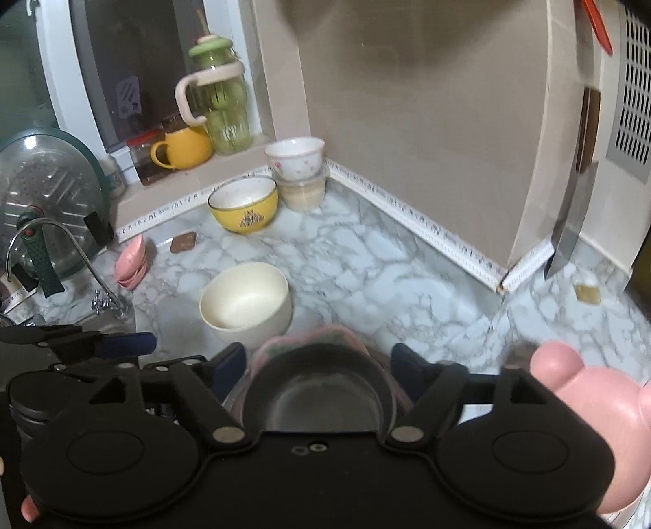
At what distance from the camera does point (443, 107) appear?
Seen from the camera, point (443, 107) lies at a depth of 28.5 cm.

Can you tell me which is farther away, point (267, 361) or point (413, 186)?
Of point (267, 361) and point (413, 186), the one with the larger depth is point (413, 186).

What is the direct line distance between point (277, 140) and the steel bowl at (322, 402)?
A string stretched from point (277, 140) to the steel bowl at (322, 402) would measure 51.6 cm.

